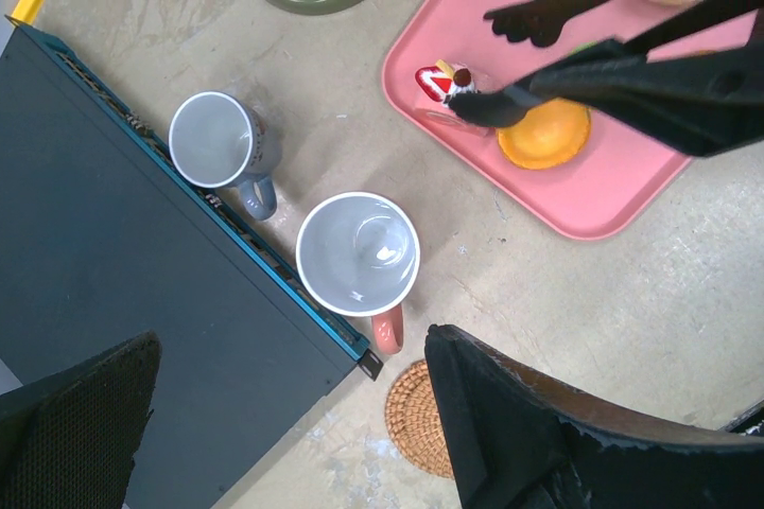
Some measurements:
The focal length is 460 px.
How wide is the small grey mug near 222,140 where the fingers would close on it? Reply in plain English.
Close to 0.08m.
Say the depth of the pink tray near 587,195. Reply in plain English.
0.34m from the camera.
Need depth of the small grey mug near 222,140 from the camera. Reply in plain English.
Approximately 0.34m.
